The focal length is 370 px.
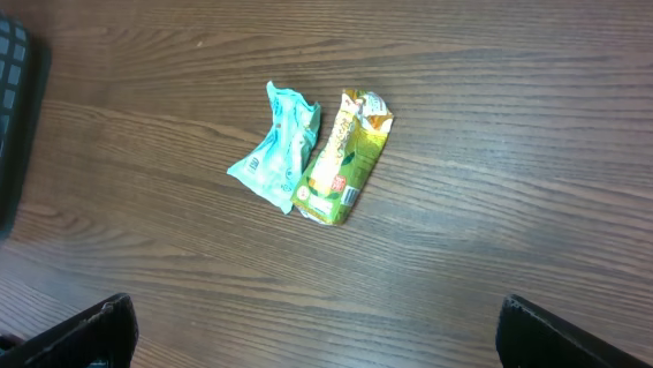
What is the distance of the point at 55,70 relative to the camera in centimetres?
57.2

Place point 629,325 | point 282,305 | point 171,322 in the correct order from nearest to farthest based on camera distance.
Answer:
point 629,325 → point 282,305 → point 171,322

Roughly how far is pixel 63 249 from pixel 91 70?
0.269 m

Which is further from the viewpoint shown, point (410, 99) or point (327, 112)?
point (327, 112)

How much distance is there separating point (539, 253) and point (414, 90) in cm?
19.9

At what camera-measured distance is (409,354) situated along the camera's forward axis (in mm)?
375

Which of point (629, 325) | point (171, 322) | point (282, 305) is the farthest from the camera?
point (171, 322)

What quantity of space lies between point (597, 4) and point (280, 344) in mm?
468

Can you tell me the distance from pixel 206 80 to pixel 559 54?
0.399 metres

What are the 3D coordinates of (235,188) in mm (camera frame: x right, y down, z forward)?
(-111, 6, 452)

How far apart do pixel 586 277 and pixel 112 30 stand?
2.189 ft

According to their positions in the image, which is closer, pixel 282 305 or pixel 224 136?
pixel 282 305

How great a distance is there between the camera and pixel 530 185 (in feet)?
1.173

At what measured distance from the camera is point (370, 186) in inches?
15.88

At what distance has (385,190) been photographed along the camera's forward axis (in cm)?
39.8

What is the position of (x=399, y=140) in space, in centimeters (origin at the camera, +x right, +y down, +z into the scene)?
(7.7, -4.7, 39.9)

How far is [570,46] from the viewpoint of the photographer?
358 mm

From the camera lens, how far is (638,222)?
33.0cm

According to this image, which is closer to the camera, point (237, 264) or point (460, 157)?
point (460, 157)

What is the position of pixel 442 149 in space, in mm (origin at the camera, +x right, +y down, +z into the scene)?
(118, -35, 384)

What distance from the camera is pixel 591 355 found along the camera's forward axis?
6.6 centimetres

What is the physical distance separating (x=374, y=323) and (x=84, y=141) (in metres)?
0.481

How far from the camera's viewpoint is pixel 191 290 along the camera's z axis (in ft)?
1.499
